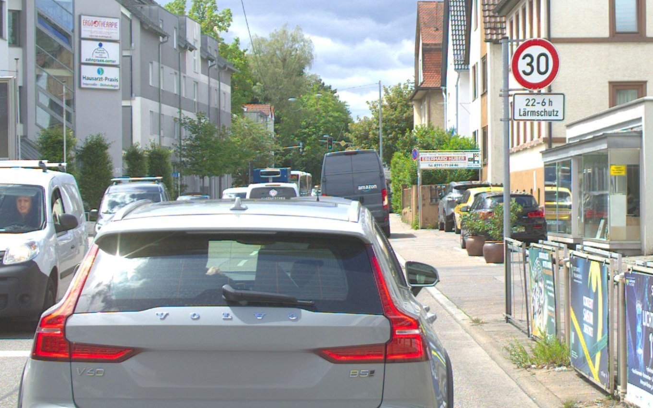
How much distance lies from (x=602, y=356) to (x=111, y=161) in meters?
58.3

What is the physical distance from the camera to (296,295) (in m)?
7.97

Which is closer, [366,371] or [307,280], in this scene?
[366,371]

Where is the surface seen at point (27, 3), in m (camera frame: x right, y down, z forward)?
(-12.75, -8.51, 70.71)

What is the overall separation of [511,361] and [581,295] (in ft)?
5.27

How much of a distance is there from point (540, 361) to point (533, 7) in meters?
41.3

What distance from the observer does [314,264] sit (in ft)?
24.9

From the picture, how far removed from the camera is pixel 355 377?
623cm

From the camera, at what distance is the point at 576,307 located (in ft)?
45.7

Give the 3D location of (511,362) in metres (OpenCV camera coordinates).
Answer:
(1.66, 1.41, 14.71)

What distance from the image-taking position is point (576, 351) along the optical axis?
541 inches

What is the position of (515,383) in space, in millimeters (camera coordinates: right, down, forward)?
(1523, 1437, 13211)

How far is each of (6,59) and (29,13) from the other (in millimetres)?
6292

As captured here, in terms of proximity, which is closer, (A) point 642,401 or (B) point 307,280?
(B) point 307,280

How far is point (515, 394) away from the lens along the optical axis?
41.3 ft

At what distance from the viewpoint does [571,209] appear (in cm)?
4014

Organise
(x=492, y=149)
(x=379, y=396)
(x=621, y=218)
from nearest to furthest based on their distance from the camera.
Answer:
1. (x=379, y=396)
2. (x=621, y=218)
3. (x=492, y=149)

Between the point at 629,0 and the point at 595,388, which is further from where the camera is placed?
the point at 629,0

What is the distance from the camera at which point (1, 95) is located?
179 feet

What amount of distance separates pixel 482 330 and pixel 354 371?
11998mm

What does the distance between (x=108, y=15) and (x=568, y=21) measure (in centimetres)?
3010

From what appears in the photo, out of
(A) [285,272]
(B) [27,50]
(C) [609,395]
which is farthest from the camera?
(B) [27,50]

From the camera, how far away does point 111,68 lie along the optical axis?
72.8 m
